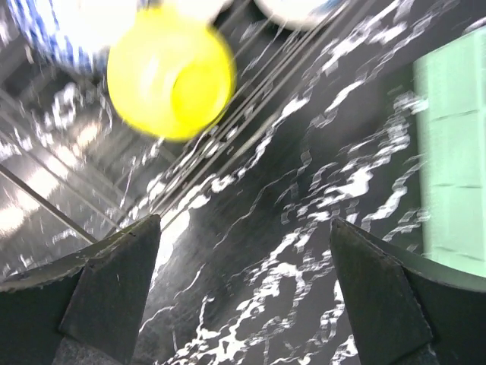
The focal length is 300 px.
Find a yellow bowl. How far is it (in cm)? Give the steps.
Pixel: (171, 72)
Opposite edges: (113, 46), (225, 105)
Apparent size = √((225 - 113)² + (105 - 46)²) = 127 px
True size ≈ 9.8 cm
Distance from the camera = focal length · true size / apparent size = 300 · 9.8 / 127 = 23.1 cm
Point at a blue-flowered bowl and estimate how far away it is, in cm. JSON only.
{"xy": [38, 23], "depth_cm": 22.4}
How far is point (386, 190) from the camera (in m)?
0.38
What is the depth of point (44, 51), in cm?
24.4
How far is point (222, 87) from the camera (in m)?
0.25
